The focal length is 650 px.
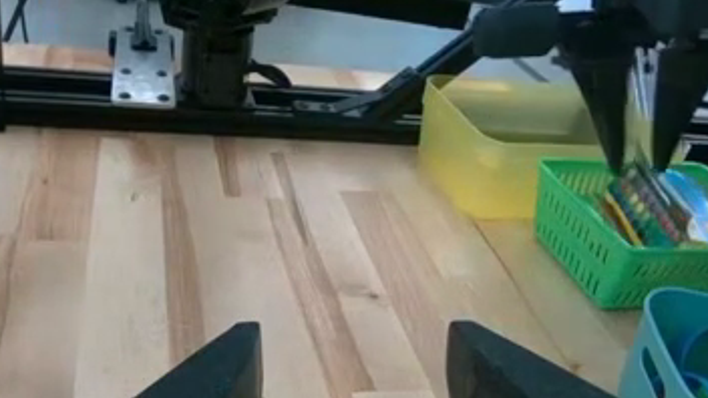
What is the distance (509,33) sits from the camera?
1.161ft

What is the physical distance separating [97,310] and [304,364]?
0.369 feet

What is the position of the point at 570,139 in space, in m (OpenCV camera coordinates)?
(0.199, -0.054, 0.625)

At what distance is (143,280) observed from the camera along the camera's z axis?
358mm

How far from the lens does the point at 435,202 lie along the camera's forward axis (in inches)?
19.93

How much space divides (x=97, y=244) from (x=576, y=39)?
29.3 centimetres

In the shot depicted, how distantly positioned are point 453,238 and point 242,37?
22.1 cm

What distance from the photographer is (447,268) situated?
0.433 m

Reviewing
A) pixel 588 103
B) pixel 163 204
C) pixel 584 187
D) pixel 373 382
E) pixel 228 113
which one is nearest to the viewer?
pixel 373 382

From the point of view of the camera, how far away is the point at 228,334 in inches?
3.85

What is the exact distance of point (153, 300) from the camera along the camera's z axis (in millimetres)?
347

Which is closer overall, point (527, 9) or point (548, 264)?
point (527, 9)

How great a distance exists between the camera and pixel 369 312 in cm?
37.7

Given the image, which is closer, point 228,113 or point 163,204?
point 163,204

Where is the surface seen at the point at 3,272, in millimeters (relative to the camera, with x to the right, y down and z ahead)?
(-193, 40, 340)

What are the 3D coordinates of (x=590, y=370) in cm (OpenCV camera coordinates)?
(13.1, 9.6, 37.1)

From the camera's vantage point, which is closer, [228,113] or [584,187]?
[584,187]

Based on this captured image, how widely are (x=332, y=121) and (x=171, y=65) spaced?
155 millimetres

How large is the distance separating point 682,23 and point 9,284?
0.356 meters

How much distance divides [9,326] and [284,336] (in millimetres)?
139

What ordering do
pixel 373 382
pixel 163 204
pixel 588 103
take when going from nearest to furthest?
pixel 373 382
pixel 588 103
pixel 163 204

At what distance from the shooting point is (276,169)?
1.645 feet

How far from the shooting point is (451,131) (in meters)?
0.503
